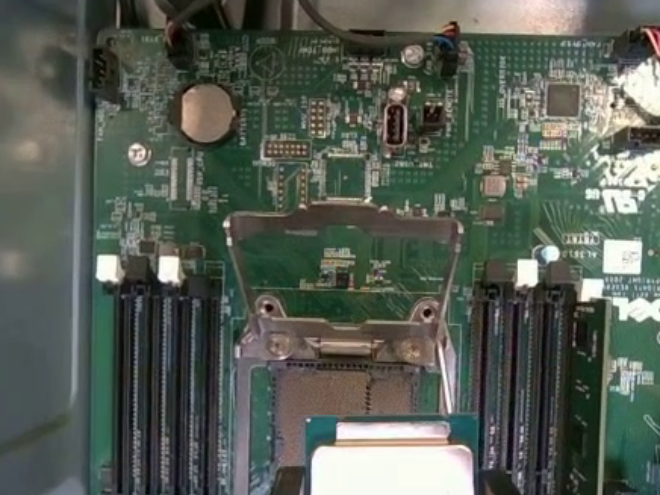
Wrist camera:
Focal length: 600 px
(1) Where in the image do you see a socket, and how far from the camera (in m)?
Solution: (345, 388), 0.202m
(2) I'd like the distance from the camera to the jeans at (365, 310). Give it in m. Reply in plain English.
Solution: I can't tell, because I don't see any jeans.
